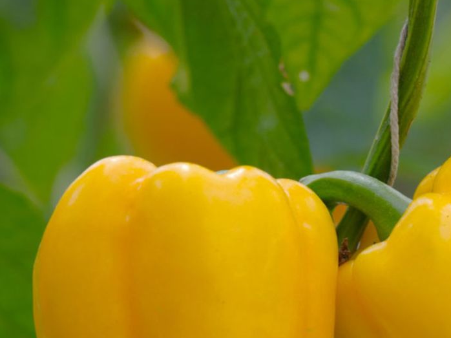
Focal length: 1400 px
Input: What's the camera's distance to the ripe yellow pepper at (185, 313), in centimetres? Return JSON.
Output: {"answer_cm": 39.0}
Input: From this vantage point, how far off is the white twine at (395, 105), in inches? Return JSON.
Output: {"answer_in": 16.3}
